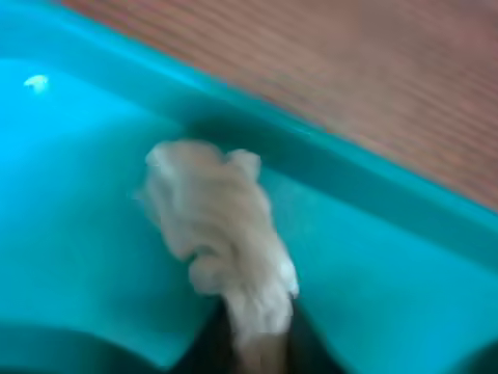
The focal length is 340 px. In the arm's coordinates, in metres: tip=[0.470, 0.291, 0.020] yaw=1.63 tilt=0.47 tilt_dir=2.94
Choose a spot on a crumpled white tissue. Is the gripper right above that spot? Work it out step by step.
Crumpled white tissue: pixel (219, 234)
Spot straight below the gripper: (256, 309)
Error right in the image ≈ -0.011 m
Error up in the image ≈ 0.021 m
Image right, in the arm's axes = (cos(yaw), sin(yaw)) = (cos(1.63), sin(1.63)) = (-0.059, 0.998)
Image up, in the arm's axes = (-sin(yaw), cos(yaw)) = (-0.998, -0.059)
Move = error right × image right + error up × image up = -0.011 × (-0.059, 0.998) + 0.021 × (-0.998, -0.059) = (-0.020, -0.012) m
Target = tip + move = (0.470, 0.291) + (-0.020, -0.012) = (0.450, 0.279) m
Length of the move = √((-0.020)² + (-0.012)²) = 0.023 m
Lined up (within 0.02 m)? 0.023 ≥ 0.02, so no
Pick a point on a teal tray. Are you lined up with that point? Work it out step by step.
Teal tray: pixel (32, 208)
Spot straight below the gripper: (256, 309)
Error right in the image ≈ -0.073 m
Error up in the image ≈ 0.026 m
Image right, in the arm's axes = (cos(yaw), sin(yaw)) = (cos(1.63), sin(1.63)) = (-0.059, 0.998)
Image up, in the arm's axes = (-sin(yaw), cos(yaw)) = (-0.998, -0.059)
Move = error right × image right + error up × image up = -0.073 × (-0.059, 0.998) + 0.026 × (-0.998, -0.059) = (-0.022, -0.074) m
Target = tip + move = (0.470, 0.291) + (-0.022, -0.074) = (0.448, 0.217) m
Length of the move = √((-0.022)² + (-0.074)²) = 0.077 m
Lined up (within 0.02 m)? 0.077 ≥ 0.02, so no
